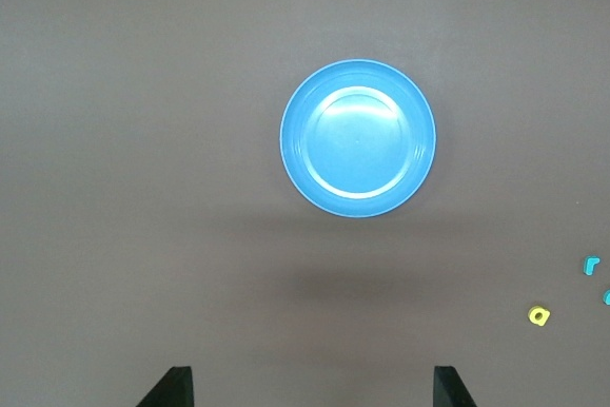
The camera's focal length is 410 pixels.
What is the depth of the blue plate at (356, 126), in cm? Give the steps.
Real size: about 19.8 cm
Opposite edges: (358, 59), (358, 216)
Size in pixels = 216 - 59 = 157 px
Depth = focal length * real size / size in pixels = 410 * 19.8 / 157 = 51.7 cm
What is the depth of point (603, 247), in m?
0.55
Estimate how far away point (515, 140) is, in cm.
52.9
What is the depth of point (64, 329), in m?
0.62
